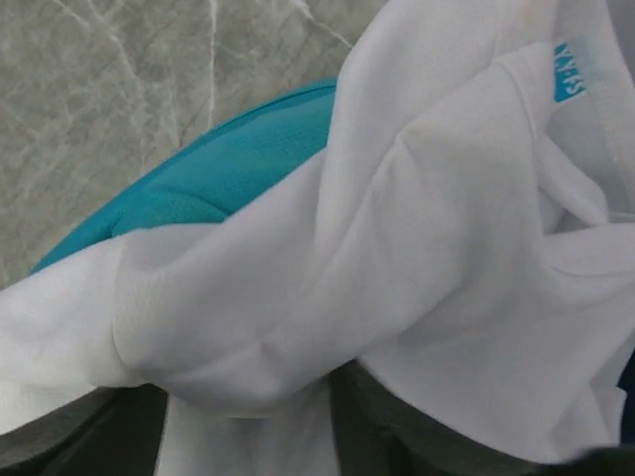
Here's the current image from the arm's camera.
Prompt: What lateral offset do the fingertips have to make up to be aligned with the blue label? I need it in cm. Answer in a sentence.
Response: To be in line with the blue label, the fingertips should slide 10.2 centimeters to the right.

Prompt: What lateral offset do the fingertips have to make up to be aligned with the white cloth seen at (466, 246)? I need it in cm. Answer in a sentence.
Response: To be in line with the white cloth seen at (466, 246), the fingertips should slide 6.0 centimeters to the right.

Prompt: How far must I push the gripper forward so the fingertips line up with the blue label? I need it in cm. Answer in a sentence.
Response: Ignoring sideways offset, the blue label is ahead of the fingertips along the gripper's pointing direction by 7.3 centimeters.

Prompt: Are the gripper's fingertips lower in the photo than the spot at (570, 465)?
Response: No.

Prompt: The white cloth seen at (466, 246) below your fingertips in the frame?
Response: No.

